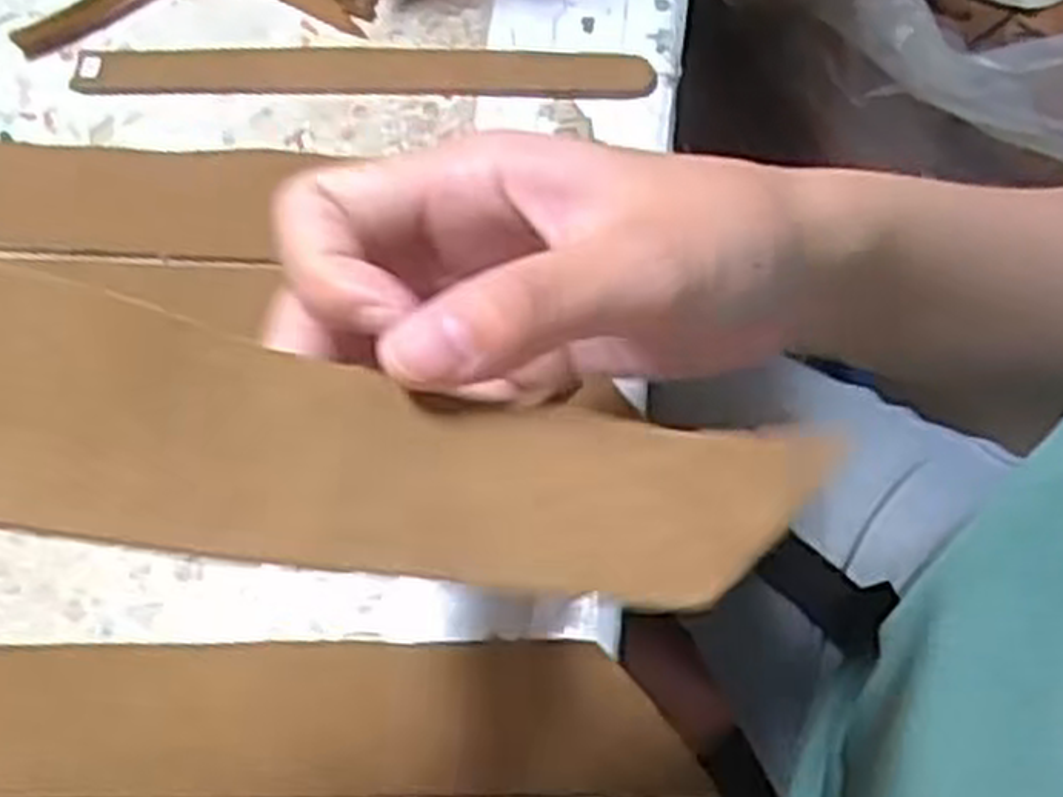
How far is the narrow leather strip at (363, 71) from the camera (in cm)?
41.9
